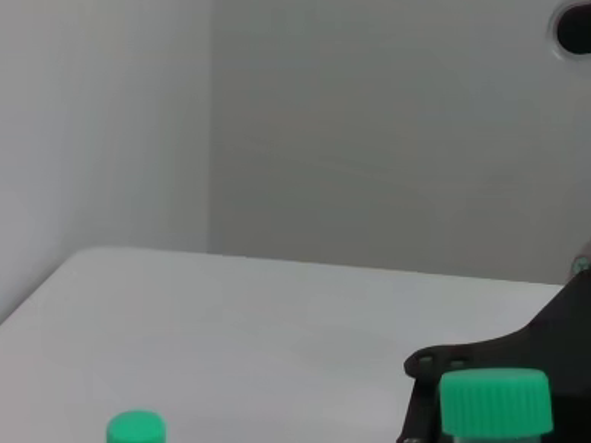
1. Which object, pixel <483, 264> or pixel <3, 233>, has more distance to the camera?
pixel <483, 264>
2. please estimate depth for pixel <241, 38>
Round it.
110 centimeters
3. Which is closest to the camera between pixel <285, 282> and pixel <287, 398>?
pixel <287, 398>
4. Tell me which of pixel <143, 189> and pixel <105, 26> sits nearer to the lens.
pixel <105, 26>
5. Using depth, how far is pixel <483, 264> from pixel <105, 26>? Round it.
57 centimeters
6. Give the 3D distance separating pixel <241, 38> and pixel <3, 233>. Round it.
49 centimeters
7. Report the point-to-point distance between pixel <287, 398> and pixel <143, 189>. Round it.
40 centimeters
